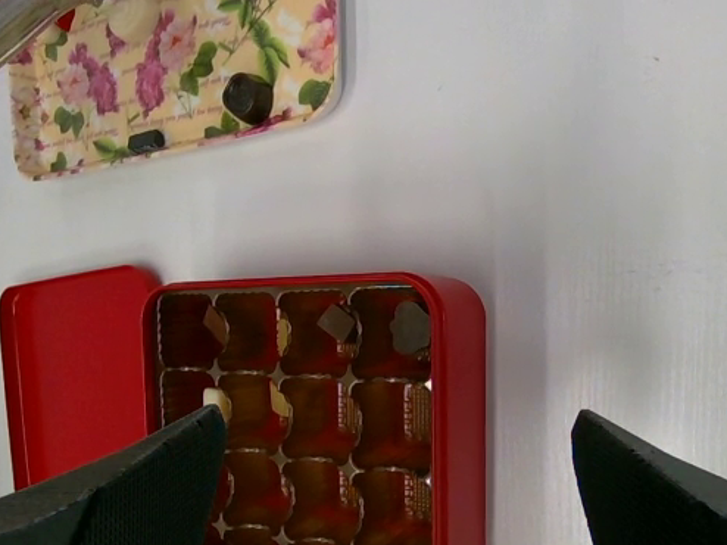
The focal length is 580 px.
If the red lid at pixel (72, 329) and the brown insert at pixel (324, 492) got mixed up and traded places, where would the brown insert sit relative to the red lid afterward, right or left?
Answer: Left
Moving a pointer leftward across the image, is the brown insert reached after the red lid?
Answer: No
